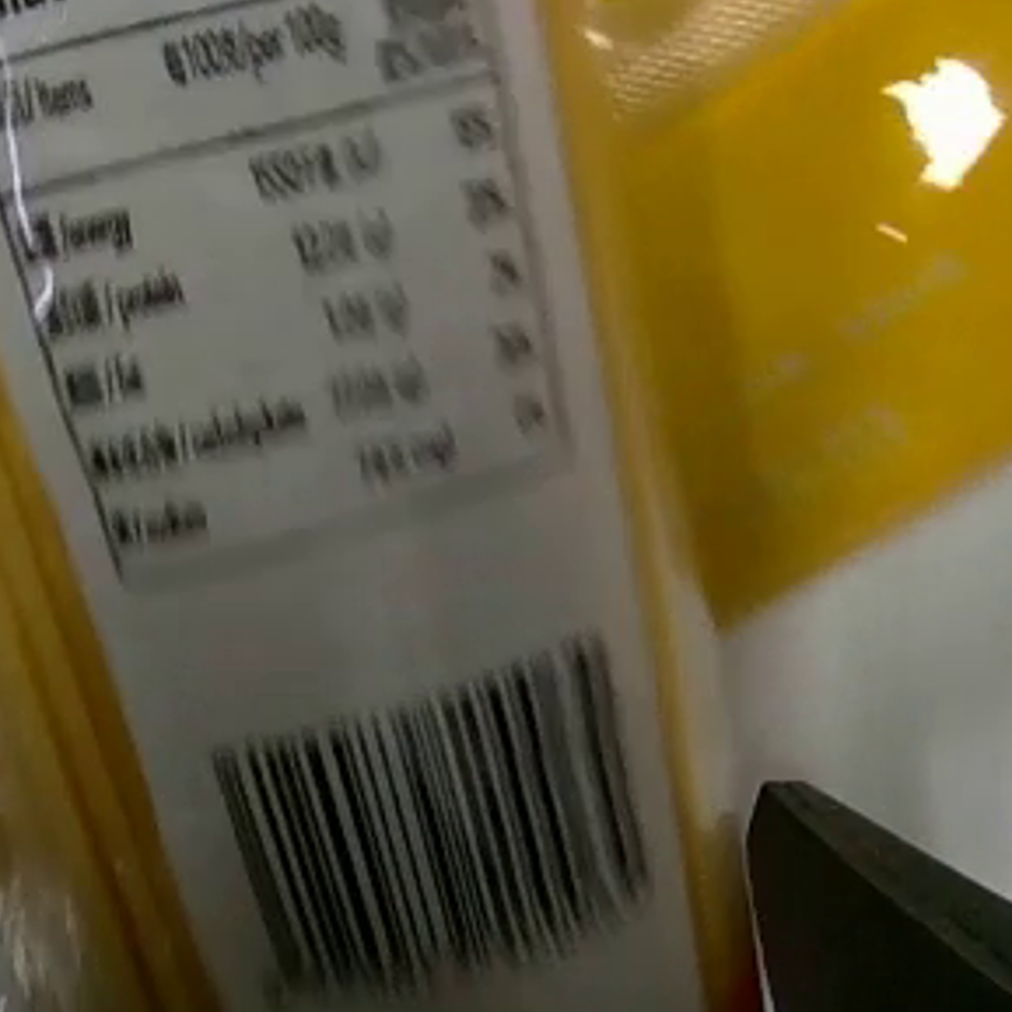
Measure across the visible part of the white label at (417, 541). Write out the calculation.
Physical size ≈ 3.4 cm
Opposite edges: (101, 634), (619, 482)
Apparent size = √((619 - 101)² + (634 - 482)²) = 540 px
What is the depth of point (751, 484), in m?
0.135
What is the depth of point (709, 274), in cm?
12.6
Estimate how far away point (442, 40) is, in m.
0.079
